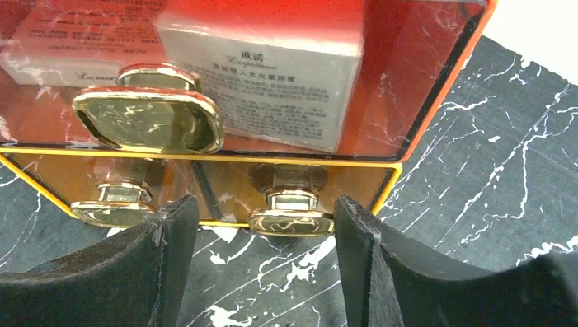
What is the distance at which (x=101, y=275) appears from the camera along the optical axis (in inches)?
2.72

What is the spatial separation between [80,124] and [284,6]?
0.08m

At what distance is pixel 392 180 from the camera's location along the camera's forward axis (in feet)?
0.47

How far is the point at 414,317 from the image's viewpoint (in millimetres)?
63

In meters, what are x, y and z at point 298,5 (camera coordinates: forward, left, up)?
(0.080, -0.002, 0.036)

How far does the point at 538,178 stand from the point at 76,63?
9.88 inches

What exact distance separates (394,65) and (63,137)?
0.379 ft

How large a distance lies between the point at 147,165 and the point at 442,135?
0.19 metres

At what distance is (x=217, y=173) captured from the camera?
147mm

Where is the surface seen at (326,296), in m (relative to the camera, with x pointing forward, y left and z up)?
(0.184, -0.019, -0.068)

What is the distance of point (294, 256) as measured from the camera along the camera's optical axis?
19.4 cm

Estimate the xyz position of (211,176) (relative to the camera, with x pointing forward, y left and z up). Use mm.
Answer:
(150, 33, -6)

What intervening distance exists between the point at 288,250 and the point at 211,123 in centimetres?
11.4

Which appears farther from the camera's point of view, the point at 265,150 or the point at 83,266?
the point at 265,150

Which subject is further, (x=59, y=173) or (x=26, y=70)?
(x=59, y=173)

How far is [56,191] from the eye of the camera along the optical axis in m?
0.17

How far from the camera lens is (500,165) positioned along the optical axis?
8.94 inches

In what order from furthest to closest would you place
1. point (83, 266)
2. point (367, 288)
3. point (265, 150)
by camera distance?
1. point (265, 150)
2. point (367, 288)
3. point (83, 266)

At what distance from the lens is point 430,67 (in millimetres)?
93

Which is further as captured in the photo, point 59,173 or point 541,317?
point 59,173

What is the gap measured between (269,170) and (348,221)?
4.0 cm

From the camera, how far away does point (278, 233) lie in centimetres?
16.4

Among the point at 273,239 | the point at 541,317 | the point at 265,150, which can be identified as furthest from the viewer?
the point at 273,239
